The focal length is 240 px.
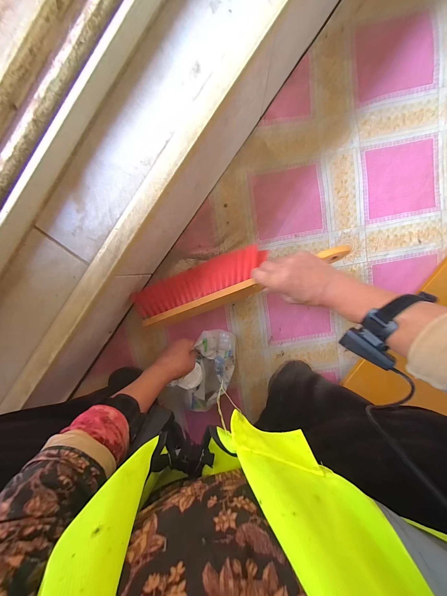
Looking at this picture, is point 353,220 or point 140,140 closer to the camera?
point 140,140

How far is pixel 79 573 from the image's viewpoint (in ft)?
0.41

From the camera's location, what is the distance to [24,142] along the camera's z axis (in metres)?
0.28

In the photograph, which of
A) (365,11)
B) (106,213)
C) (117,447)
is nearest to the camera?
(117,447)

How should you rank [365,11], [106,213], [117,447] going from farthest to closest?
[365,11] > [106,213] > [117,447]

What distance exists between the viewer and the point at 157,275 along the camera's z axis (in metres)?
0.55

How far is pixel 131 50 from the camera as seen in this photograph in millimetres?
289

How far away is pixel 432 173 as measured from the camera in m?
0.51

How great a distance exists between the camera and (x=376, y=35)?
0.48 metres

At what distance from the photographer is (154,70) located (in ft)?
0.97

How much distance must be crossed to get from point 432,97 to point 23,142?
2.386 feet

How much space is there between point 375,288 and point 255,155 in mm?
379

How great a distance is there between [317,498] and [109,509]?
14.1 centimetres

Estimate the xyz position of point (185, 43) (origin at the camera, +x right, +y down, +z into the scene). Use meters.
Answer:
(-0.047, -0.310, 0.292)

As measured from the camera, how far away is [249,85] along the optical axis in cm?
35.2

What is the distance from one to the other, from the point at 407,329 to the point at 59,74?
48.7 cm

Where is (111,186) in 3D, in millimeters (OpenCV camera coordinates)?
(-148, -147, 316)

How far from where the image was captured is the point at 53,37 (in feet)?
0.92

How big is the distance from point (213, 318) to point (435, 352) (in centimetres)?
39.8

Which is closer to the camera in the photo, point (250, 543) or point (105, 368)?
point (250, 543)

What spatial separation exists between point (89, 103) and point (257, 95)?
0.28m

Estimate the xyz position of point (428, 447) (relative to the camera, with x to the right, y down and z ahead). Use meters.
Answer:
(0.197, 0.143, 0.230)
